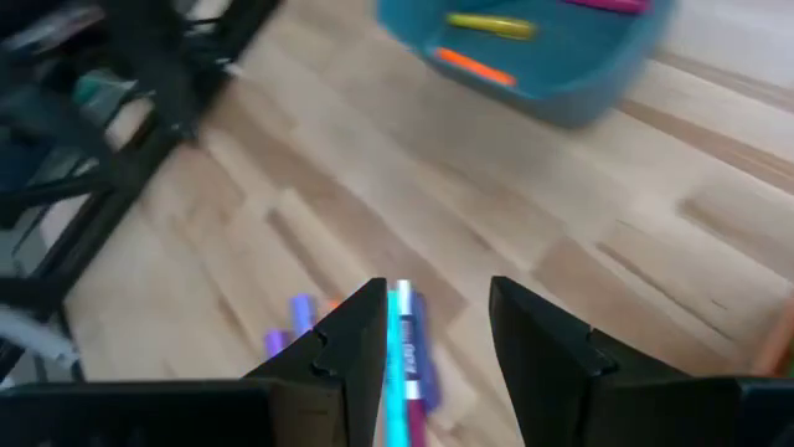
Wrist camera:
Relative move from jaws to the blue bin at (572, 67)?
(A) left: 12.2 centimeters / up: 6.1 centimeters / forward: 24.5 centimeters
(B) left: 12.2 centimeters / down: 6.1 centimeters / forward: 24.5 centimeters
(C) right: 12.2 centimeters / down: 6.1 centimeters / forward: 24.5 centimeters
(D) right: 12.2 centimeters / up: 6.1 centimeters / forward: 24.5 centimeters
D
Along the gripper's pointing direction, would the marker at (414, 402) lie beyond a 9 centimeters advance?
(A) Yes
(B) No
A
How far left or right of the fingertips is the marker at (414, 402)?
Left: 0.3 centimeters.
